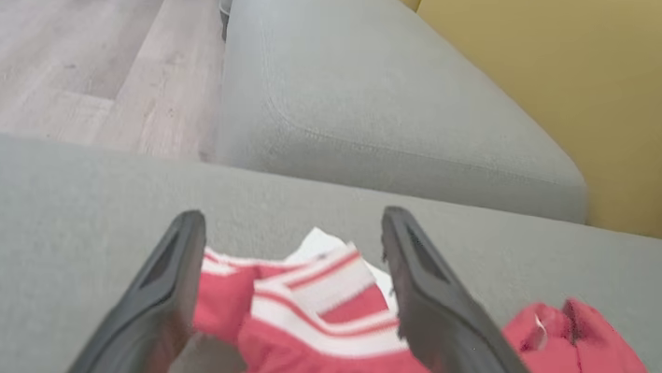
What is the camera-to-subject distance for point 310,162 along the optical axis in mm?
604

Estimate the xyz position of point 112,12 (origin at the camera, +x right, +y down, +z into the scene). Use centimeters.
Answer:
(-81.3, -64.9, 162.2)

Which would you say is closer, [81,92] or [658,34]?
[658,34]

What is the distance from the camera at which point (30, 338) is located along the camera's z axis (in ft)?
0.693

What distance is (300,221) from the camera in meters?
0.363

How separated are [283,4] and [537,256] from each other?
2.572ft

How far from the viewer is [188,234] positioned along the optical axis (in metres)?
0.091

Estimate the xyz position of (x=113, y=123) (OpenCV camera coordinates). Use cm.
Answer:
(-51.8, -14.9, 104.3)

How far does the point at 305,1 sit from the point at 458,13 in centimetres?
52.2

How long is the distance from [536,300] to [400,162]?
1.003 ft

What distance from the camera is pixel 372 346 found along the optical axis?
0.624 ft

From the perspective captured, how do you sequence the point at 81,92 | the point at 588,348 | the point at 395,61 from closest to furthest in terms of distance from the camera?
the point at 588,348
the point at 395,61
the point at 81,92

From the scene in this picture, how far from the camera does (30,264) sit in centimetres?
24.6

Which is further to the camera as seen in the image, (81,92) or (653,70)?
(81,92)

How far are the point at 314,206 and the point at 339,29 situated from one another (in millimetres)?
613

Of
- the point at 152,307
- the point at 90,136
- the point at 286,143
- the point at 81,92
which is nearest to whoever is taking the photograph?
the point at 152,307

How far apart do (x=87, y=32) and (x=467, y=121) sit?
1.271 meters

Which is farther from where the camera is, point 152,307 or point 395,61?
point 395,61

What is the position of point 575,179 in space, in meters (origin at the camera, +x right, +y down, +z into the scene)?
(0.392, -0.012, 0.765)

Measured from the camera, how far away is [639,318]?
1.284 feet

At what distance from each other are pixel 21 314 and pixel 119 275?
0.054 m

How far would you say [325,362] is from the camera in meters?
0.175

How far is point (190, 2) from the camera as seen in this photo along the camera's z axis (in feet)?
6.641
